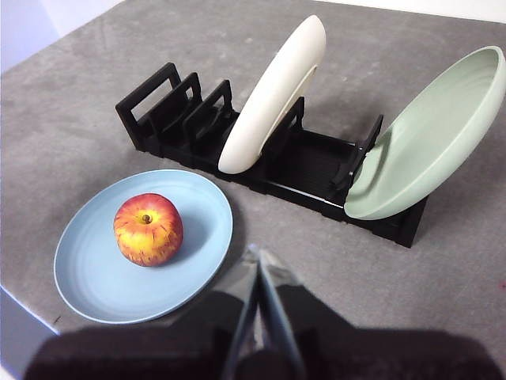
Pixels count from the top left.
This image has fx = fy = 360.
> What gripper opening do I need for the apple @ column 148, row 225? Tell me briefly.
6.4 cm wide.
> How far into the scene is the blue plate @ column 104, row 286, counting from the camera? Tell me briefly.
I'd say 38.1 cm.
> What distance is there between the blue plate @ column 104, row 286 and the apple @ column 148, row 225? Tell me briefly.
roughly 8.9 cm
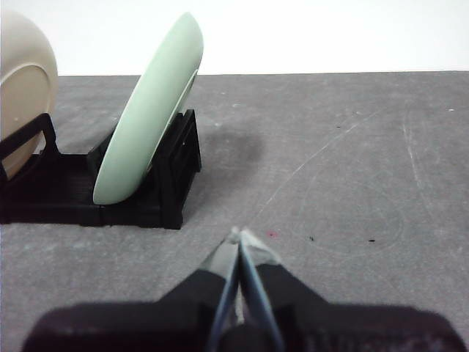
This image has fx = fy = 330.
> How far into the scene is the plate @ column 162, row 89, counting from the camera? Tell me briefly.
I'd say 24.0 cm.
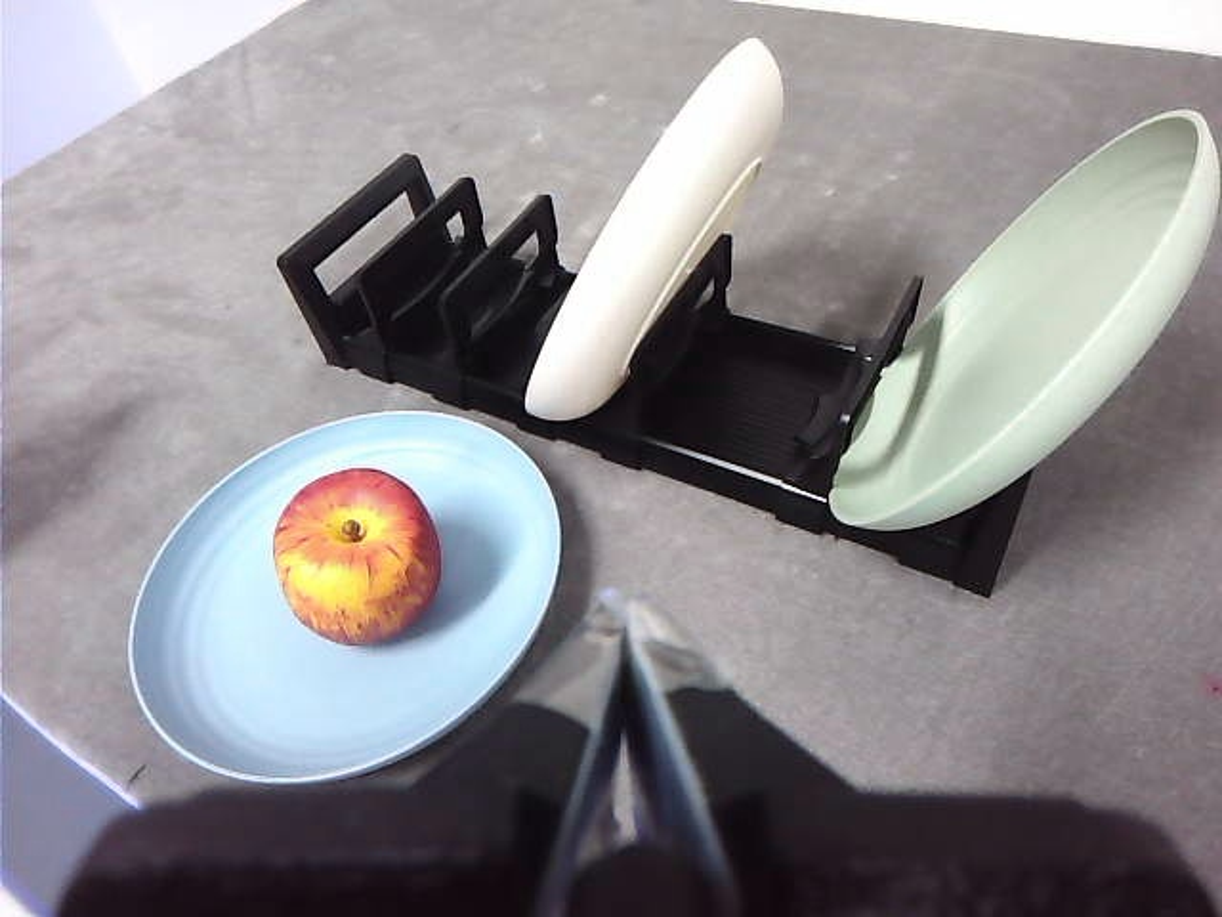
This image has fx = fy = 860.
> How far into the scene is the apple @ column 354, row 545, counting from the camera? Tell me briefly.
I'd say 35.6 cm.
